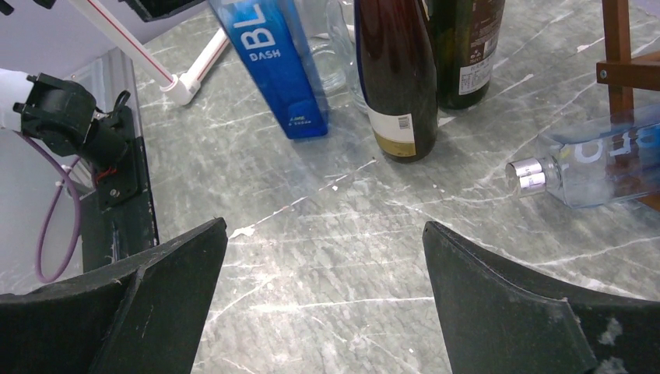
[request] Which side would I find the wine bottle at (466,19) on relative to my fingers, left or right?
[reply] right
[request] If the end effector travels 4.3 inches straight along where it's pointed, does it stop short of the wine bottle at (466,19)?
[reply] yes
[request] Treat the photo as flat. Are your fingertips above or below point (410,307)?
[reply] above
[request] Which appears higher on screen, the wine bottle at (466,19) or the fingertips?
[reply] the wine bottle at (466,19)
